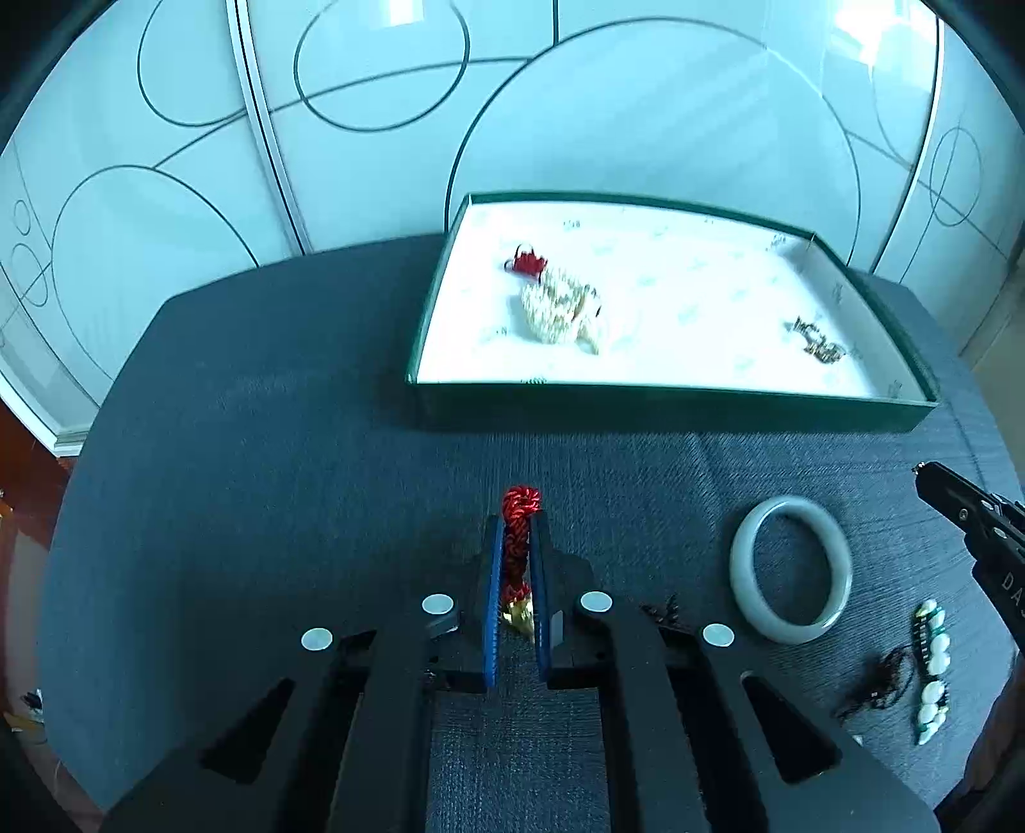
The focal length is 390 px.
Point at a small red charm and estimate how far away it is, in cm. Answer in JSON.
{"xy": [521, 502], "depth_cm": 12.7}
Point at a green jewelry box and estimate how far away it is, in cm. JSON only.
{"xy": [731, 316], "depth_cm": 23.4}
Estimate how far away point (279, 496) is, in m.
0.170
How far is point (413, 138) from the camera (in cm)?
26.5
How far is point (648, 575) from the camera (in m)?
0.145
